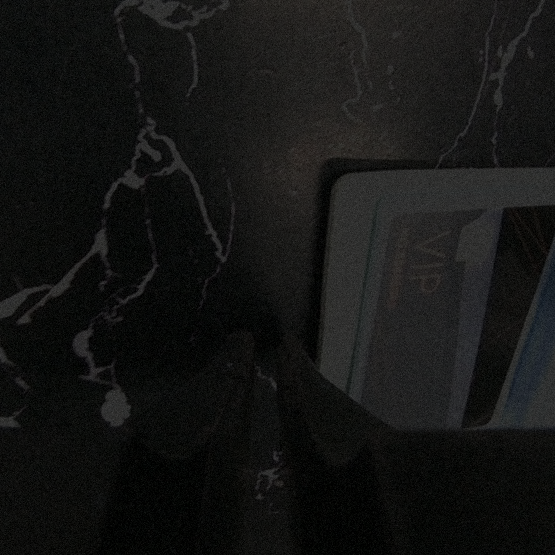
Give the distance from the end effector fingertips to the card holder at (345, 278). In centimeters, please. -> 3.2
